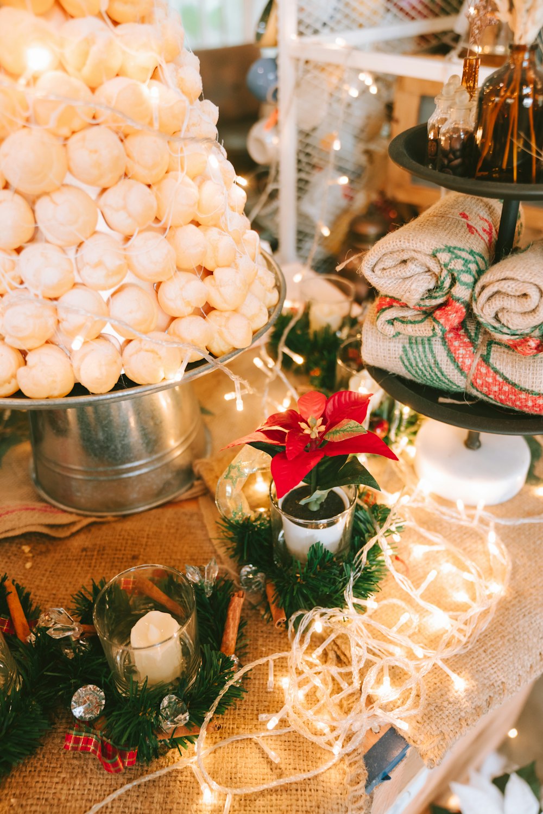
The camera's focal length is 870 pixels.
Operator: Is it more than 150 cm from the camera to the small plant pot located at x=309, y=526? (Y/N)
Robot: N
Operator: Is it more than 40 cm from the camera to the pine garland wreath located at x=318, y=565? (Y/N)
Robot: Y
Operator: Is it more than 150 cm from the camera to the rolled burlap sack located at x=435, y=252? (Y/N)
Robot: N
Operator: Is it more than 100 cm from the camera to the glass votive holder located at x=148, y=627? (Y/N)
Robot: N
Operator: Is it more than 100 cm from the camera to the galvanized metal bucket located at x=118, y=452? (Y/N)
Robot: N
